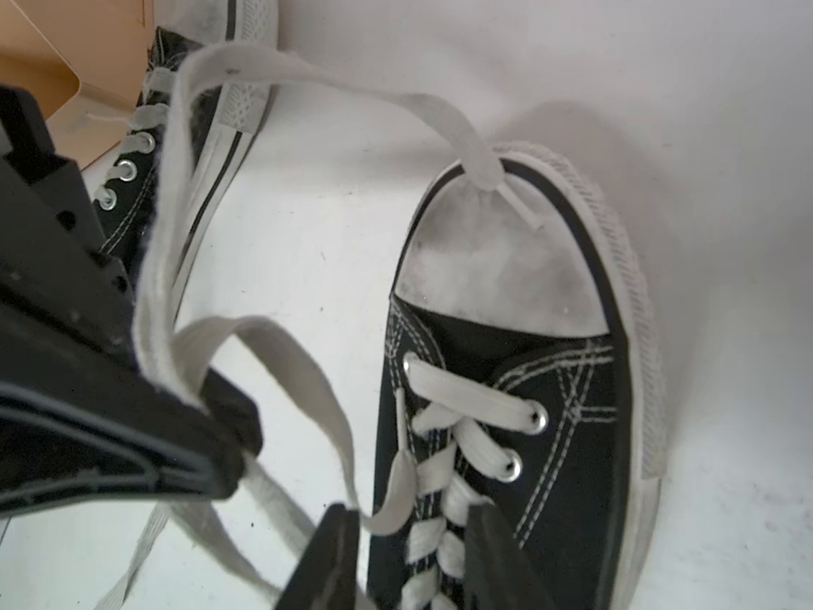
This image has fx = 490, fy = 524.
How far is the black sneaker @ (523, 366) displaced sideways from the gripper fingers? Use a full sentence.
Seen from the wrist camera, the black sneaker @ (523, 366) is offset from the fingertips by 3.4 centimetres to the right.

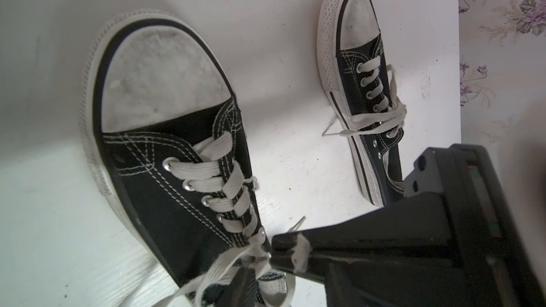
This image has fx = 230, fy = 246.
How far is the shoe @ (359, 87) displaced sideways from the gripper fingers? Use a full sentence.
Seen from the wrist camera, the shoe @ (359, 87) is offset from the fingertips by 6.9 centimetres to the right.

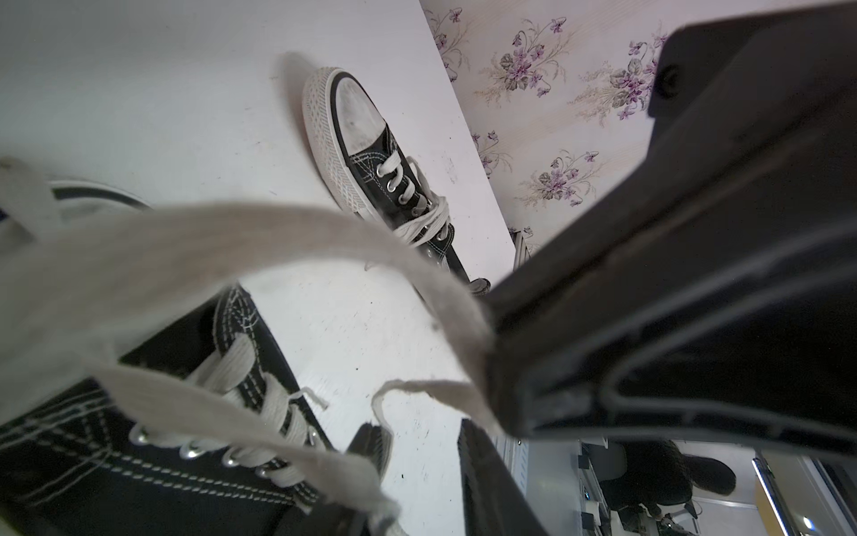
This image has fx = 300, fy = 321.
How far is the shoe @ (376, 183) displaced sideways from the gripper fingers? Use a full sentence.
Seen from the wrist camera, the shoe @ (376, 183) is offset from the fingertips by 3.5 centimetres to the left.

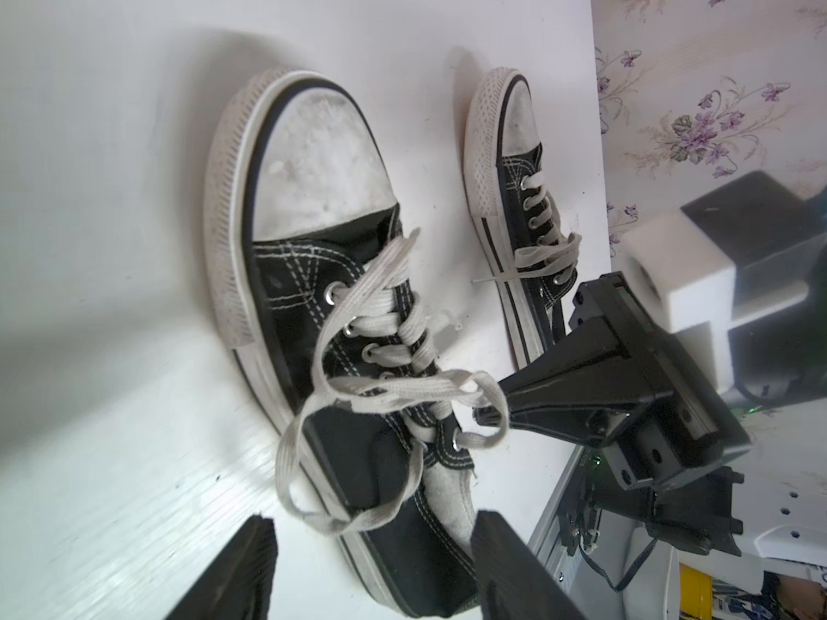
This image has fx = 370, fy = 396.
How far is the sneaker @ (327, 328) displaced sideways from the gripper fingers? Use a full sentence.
Seen from the wrist camera, the sneaker @ (327, 328) is offset from the fingertips by 1.9 centimetres to the left.

